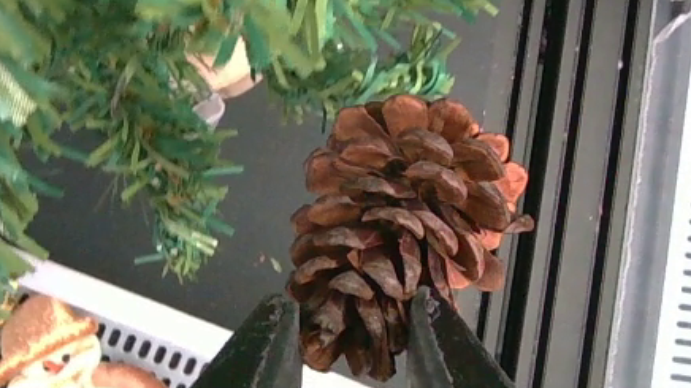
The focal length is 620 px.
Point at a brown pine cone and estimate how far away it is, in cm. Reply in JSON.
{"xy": [420, 190], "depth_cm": 10.7}
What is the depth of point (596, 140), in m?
0.403
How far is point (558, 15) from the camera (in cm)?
41.0
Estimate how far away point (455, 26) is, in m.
0.402
